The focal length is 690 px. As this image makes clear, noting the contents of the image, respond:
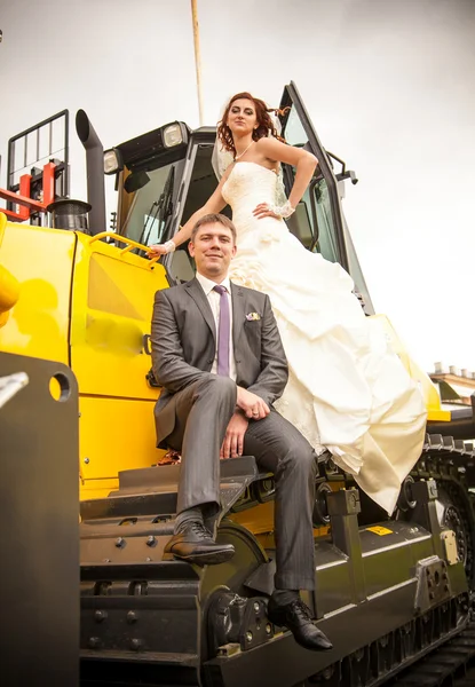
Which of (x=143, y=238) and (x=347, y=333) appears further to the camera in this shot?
(x=143, y=238)

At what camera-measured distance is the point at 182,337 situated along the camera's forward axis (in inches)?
111

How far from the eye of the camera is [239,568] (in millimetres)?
2475

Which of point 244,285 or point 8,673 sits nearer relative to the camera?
point 8,673

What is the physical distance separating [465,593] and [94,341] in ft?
9.95

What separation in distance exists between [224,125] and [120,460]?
2.03 metres

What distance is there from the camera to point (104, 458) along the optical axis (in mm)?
2863

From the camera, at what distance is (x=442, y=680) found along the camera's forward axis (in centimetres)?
362

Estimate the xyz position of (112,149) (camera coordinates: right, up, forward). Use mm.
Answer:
(-852, 1326, 4746)

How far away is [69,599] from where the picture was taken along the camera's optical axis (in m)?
1.31

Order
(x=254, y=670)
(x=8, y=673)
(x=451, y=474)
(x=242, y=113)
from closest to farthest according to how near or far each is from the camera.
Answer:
(x=8, y=673)
(x=254, y=670)
(x=242, y=113)
(x=451, y=474)

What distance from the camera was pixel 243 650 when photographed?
2223 mm

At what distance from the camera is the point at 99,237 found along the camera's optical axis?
3.01m

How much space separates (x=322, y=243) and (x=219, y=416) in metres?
2.26

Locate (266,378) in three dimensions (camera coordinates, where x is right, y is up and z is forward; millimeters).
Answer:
(116, -142, 2826)

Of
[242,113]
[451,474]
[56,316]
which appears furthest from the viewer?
[451,474]

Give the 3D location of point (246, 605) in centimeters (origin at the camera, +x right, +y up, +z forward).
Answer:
(3, -86, 228)

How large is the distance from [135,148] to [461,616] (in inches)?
146

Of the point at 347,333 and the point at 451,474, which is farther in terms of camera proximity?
the point at 451,474

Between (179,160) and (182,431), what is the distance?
230cm

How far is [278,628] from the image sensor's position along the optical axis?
8.10ft

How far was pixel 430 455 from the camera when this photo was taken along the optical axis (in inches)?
180

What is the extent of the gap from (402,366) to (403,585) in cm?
110
